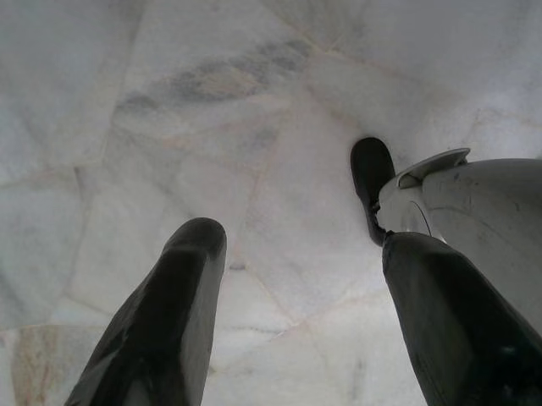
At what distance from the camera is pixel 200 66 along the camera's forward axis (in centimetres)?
58.8

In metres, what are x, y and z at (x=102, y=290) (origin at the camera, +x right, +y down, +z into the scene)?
(-0.329, 0.170, 0.660)

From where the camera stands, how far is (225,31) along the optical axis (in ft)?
1.89

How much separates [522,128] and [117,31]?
693mm

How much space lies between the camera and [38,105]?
24.40 inches

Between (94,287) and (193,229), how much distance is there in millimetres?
673

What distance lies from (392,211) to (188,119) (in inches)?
14.71

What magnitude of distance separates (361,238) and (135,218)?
1.357 ft

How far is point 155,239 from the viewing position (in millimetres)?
642

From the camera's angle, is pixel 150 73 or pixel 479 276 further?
pixel 150 73

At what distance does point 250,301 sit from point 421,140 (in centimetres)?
41.4

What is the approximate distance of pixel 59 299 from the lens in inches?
26.25

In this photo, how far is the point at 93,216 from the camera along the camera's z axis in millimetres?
646

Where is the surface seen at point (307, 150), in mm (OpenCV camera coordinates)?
(58, -90, 596)

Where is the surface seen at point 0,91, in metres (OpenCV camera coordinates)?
(-0.494, -0.200, 0.621)

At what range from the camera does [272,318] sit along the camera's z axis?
643 mm

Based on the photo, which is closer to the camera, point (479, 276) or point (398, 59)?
point (479, 276)

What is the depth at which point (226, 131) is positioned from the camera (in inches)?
23.70

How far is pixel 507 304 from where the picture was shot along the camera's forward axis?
0.07 metres

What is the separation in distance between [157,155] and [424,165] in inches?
18.59

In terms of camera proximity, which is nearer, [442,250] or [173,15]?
[442,250]
